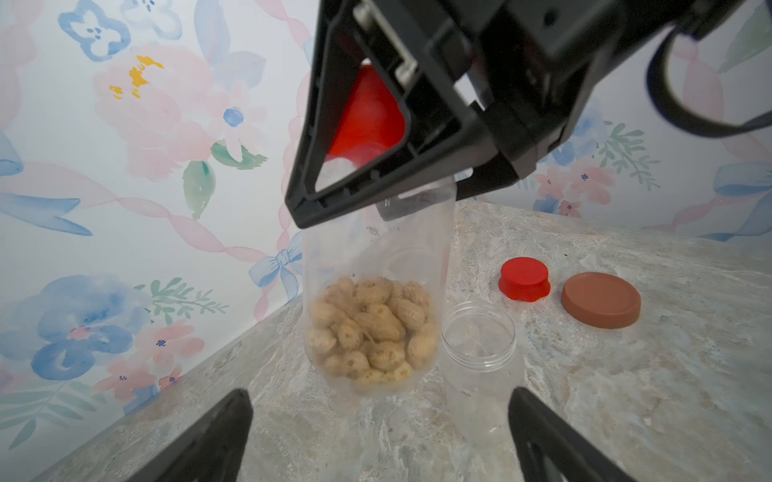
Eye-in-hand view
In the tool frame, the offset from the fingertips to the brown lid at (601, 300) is 283 mm right, 126 mm down and 216 mm forward.
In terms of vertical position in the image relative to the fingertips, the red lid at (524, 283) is further up.
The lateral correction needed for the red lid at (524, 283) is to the right.
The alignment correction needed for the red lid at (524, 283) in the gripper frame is 207 mm right and 134 mm down.
